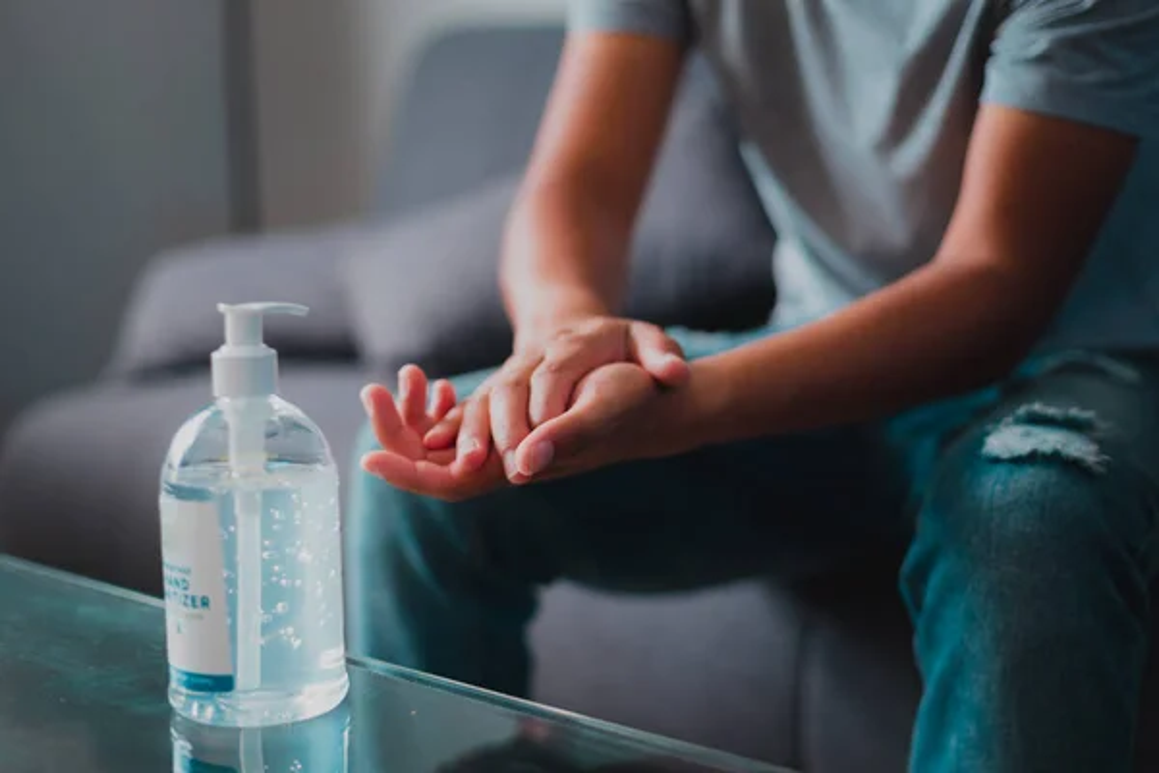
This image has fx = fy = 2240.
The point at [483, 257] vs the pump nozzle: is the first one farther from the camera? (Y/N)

Y

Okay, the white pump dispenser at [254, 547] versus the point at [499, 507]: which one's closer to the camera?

the white pump dispenser at [254, 547]

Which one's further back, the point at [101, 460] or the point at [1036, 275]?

The point at [101, 460], I'd say.

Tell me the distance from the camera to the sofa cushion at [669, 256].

186 cm.

